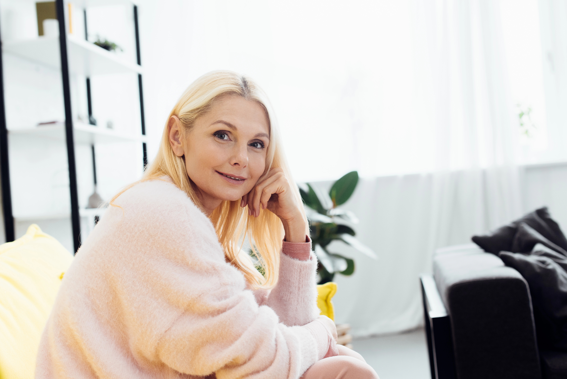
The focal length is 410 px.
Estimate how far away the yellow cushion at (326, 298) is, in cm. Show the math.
Endpoints: (332, 282), (329, 317)
Real span ≈ 11.7 cm
Apparent span = sqrt((332 - 329)^2 + (317 - 282)^2) = 35 px
Distance from the camera = focal length * real span / apparent span = 410 * 11.7 / 35 = 137.1 cm
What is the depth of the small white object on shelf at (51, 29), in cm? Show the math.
Endpoints: (50, 18), (50, 37)
Real span ≈ 8.4 cm
Apparent span = 37 - 18 = 19 px
Distance from the camera = focal length * real span / apparent span = 410 * 8.4 / 19 = 181.3 cm
